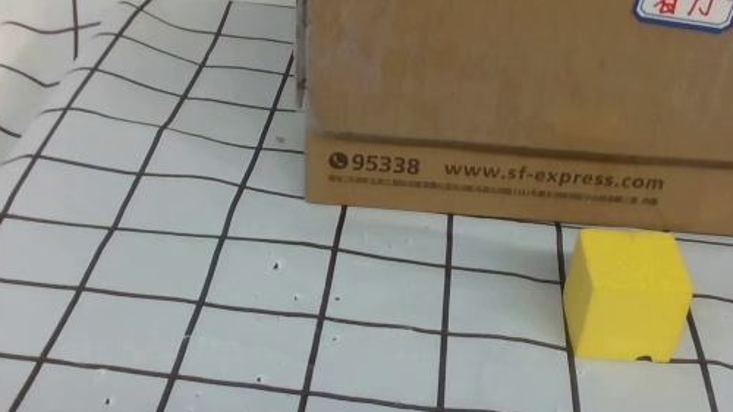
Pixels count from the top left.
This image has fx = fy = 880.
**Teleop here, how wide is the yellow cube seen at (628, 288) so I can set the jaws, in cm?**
4.7 cm

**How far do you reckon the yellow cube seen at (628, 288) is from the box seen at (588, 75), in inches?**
3.6 in

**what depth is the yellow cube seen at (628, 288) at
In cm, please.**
31.0 cm

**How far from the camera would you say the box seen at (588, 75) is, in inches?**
13.6 in

